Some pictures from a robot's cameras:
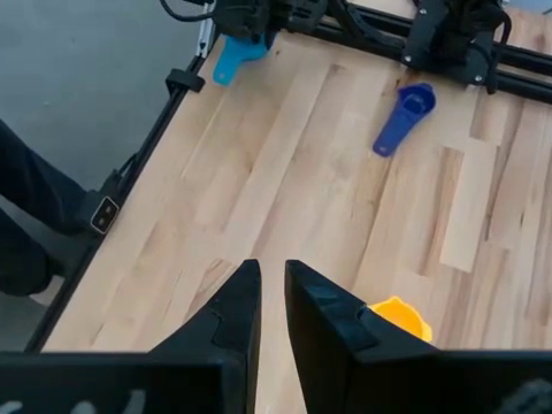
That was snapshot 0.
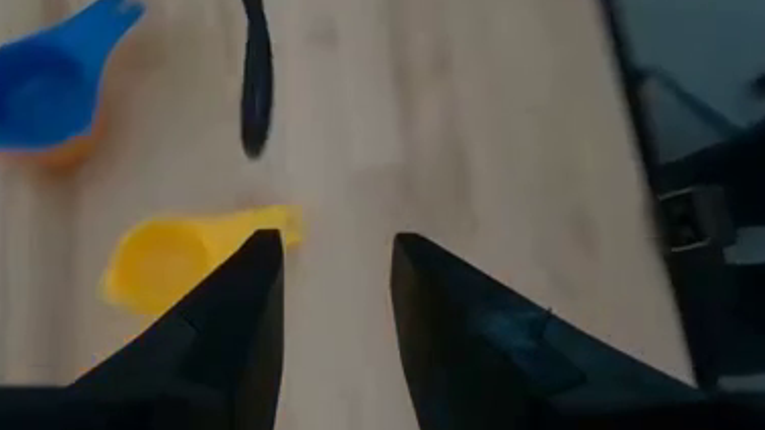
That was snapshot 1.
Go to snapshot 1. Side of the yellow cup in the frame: left.
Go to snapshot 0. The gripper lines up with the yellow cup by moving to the right.
